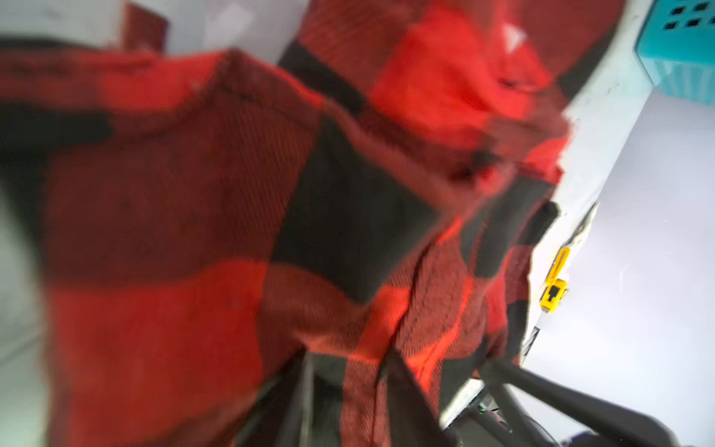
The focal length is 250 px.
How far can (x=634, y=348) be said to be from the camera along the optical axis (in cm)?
48.3

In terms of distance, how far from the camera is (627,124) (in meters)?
0.375

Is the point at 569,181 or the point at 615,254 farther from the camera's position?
the point at 615,254

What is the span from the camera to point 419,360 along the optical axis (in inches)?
3.94

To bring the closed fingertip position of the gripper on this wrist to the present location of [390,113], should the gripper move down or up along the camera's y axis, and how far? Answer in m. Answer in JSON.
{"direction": "up", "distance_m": 0.076}

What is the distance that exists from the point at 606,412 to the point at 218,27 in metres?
0.220

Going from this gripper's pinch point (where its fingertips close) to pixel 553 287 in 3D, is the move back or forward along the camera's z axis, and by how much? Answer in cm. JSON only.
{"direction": "forward", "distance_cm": 35.9}

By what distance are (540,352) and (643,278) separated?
0.259m

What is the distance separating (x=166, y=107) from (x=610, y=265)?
2.367 feet

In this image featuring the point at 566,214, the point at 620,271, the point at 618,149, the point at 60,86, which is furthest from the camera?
the point at 620,271

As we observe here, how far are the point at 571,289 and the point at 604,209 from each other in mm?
173

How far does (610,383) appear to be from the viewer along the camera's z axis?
1.689 ft

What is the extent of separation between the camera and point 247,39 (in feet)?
0.193

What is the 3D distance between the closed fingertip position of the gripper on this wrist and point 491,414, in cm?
50.1

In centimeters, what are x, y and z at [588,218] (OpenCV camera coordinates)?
(41.9, -0.3, 44.4)

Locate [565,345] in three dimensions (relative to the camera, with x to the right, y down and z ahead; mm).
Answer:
(484, 265, 569)

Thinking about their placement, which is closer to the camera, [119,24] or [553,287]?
[119,24]

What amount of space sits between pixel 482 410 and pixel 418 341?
499mm

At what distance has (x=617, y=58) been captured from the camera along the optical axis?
23.6 centimetres

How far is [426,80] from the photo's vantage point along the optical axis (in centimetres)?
6.0

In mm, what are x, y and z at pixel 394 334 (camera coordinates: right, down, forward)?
(15, 38, 90)

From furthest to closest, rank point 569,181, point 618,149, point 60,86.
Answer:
point 618,149
point 569,181
point 60,86

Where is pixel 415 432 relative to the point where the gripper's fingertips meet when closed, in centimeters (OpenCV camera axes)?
(1.7, 0.1, -2.8)

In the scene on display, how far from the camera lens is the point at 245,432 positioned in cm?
6.4

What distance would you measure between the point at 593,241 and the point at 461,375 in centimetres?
59.0

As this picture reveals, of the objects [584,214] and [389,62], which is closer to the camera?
[389,62]

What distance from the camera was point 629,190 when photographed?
1.546 feet
